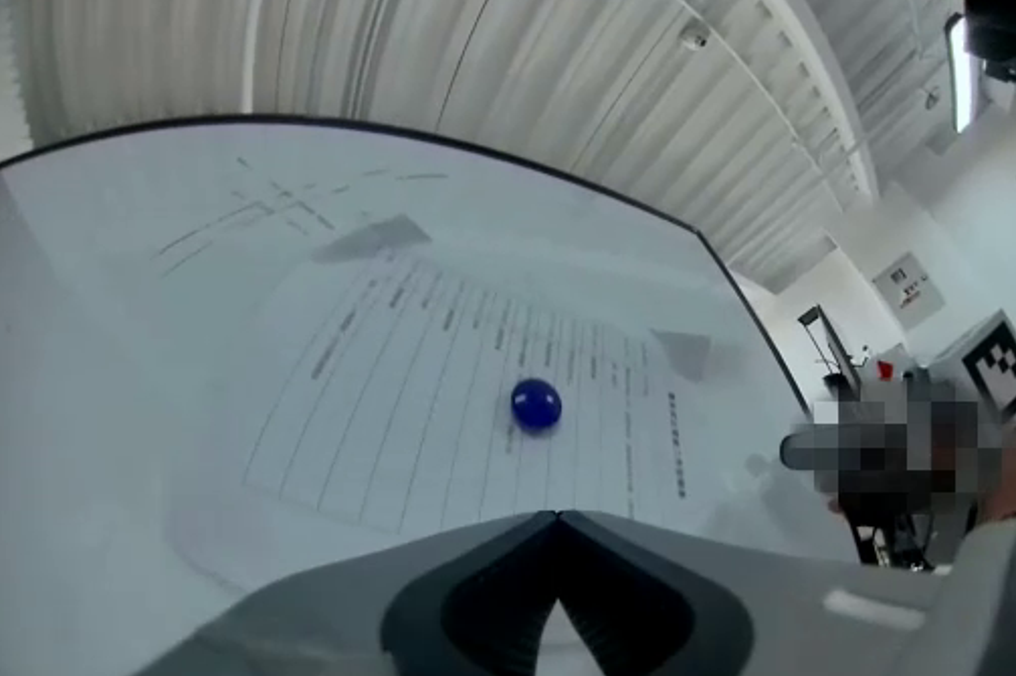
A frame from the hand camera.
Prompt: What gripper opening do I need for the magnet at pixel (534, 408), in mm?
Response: 28 mm.

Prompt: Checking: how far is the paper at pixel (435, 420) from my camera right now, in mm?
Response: 139 mm.

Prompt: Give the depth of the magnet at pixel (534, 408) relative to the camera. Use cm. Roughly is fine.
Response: 16 cm.

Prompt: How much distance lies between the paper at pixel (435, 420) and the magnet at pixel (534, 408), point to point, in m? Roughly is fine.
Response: 0.05 m.

